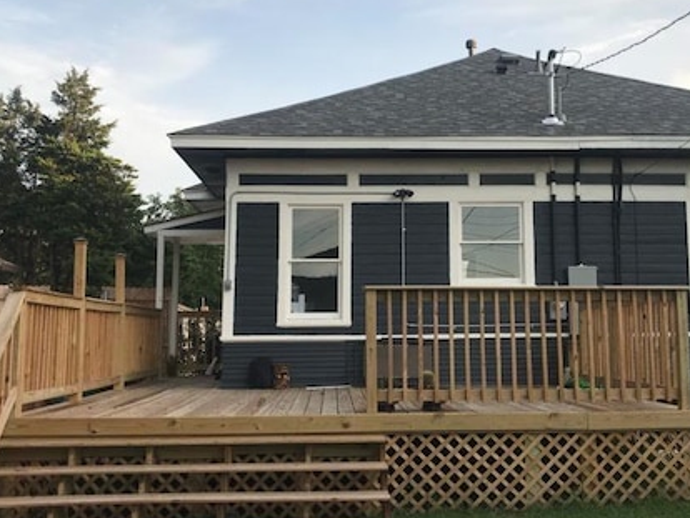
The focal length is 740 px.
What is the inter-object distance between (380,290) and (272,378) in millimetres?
3261

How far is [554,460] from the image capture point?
17.9 feet

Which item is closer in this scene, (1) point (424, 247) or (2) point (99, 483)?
(2) point (99, 483)

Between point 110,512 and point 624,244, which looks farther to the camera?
point 624,244

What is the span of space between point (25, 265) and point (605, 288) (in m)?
27.1

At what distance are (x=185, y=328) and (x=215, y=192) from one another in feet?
10.1

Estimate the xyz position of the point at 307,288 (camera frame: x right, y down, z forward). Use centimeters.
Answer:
(-43, 35, 871)

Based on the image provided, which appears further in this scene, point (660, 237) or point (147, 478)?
point (660, 237)

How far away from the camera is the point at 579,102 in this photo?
9.83 meters

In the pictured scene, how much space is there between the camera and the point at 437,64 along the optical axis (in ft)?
38.4

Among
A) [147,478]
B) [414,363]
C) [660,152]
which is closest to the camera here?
[147,478]

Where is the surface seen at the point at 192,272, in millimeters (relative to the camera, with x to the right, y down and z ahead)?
(-4028, 343, 19900)

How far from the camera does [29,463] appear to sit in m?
5.29

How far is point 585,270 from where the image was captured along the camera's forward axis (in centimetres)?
834

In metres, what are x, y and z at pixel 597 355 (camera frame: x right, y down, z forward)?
(2.23, 0.85, 6.41)

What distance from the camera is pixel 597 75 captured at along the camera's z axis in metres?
11.0

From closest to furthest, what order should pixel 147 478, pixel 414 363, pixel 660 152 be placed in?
1. pixel 147 478
2. pixel 414 363
3. pixel 660 152

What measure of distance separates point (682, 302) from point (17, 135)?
30.3 m

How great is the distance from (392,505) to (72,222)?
2462 centimetres

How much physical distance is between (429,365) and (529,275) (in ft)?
5.27

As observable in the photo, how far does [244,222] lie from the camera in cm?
865

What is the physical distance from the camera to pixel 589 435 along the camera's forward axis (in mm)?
5521

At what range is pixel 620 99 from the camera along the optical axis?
9.96 m
